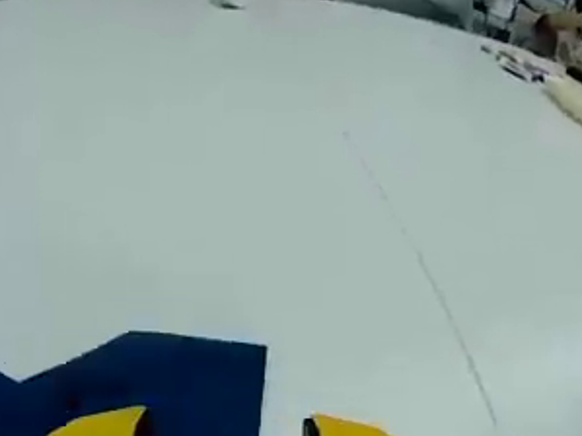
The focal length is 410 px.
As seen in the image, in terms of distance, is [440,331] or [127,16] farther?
[127,16]

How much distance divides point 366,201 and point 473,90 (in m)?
0.389

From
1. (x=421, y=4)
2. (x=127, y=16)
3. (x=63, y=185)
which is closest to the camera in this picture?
(x=63, y=185)

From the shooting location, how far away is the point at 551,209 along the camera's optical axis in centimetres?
33.7

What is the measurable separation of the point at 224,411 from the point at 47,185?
184mm

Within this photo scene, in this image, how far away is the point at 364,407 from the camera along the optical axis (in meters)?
0.167

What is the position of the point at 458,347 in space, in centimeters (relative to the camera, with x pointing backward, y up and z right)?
(-20.2, -6.8, 9.3)

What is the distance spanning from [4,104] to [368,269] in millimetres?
344

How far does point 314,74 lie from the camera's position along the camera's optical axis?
0.446 m

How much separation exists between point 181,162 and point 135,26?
36.1cm

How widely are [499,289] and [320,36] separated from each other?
0.477 metres

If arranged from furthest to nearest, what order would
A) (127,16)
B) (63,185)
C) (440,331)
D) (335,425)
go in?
1. (127,16)
2. (63,185)
3. (440,331)
4. (335,425)

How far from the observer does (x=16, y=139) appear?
26.4 cm

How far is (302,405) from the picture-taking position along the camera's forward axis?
163 millimetres

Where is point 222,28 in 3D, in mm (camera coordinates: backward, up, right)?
(-543, 276, -89)

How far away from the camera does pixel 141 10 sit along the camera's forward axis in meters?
0.577

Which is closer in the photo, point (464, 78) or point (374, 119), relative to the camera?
point (374, 119)

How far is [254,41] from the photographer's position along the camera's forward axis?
0.507m

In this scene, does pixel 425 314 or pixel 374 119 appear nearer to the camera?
pixel 425 314

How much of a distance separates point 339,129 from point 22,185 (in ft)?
0.848

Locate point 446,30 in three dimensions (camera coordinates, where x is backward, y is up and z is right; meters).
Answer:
(-0.904, 0.463, 0.410)

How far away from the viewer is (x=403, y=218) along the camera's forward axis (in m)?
0.274

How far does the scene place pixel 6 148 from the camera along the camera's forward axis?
0.252 metres
